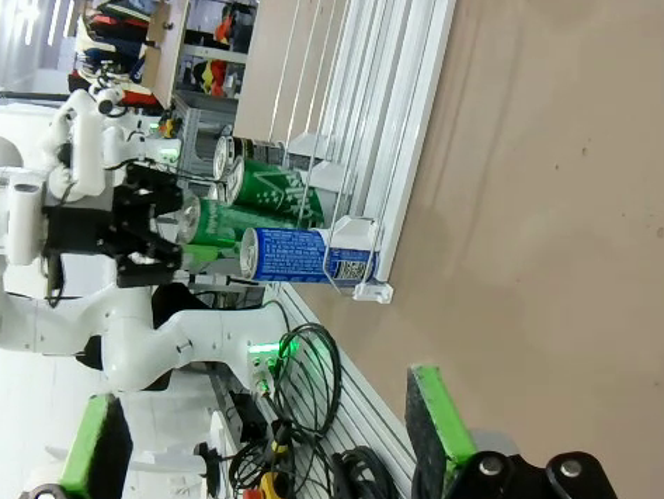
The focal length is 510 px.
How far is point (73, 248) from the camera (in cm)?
46.6
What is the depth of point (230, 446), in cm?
125.9
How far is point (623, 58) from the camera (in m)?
0.274
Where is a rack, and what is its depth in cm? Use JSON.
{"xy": [372, 48], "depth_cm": 56.8}
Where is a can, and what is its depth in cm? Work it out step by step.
Location: (207, 221)
Edges: (234, 246), (237, 205)
Apparent size = sqrt((237 - 234)**2 + (246 - 205)**2) = 41 px
Actual size ~ 4.3 cm
Depth = focal length * actual size / apparent size = 510 * 4.3 / 41 = 53.5 cm
